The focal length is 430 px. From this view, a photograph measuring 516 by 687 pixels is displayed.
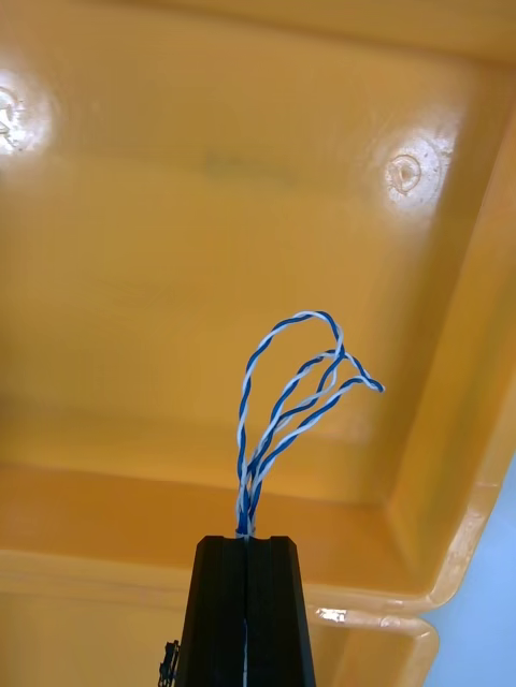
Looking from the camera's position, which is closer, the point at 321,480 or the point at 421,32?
the point at 421,32

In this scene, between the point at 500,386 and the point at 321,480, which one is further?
the point at 321,480

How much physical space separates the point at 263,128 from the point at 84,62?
0.308 ft

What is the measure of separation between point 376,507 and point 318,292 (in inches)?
6.33

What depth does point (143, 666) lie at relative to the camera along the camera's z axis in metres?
0.35

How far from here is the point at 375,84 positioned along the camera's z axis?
21.1 cm

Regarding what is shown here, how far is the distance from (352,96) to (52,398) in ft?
0.80

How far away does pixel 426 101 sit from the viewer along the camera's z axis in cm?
21.4

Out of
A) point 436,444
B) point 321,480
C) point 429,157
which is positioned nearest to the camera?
point 429,157

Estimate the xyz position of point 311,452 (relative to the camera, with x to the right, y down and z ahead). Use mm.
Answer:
(41, 73, 282)

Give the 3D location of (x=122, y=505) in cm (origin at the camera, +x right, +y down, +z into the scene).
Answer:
(-8.0, 10.3, 26.7)

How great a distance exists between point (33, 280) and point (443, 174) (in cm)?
23.4

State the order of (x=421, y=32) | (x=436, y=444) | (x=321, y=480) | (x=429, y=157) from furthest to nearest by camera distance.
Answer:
(x=321, y=480) > (x=436, y=444) > (x=429, y=157) > (x=421, y=32)

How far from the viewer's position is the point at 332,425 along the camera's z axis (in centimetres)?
27.5

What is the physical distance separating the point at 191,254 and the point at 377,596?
0.22 m

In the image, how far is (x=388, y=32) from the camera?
0.20m

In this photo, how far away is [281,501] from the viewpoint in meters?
0.29

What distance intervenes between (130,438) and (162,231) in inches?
5.29

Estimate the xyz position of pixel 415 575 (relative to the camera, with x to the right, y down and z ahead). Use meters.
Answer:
(0.097, 0.136, 0.245)

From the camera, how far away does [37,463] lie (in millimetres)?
282

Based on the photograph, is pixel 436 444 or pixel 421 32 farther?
pixel 436 444

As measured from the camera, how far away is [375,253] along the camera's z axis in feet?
0.78

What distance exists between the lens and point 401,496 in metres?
0.28
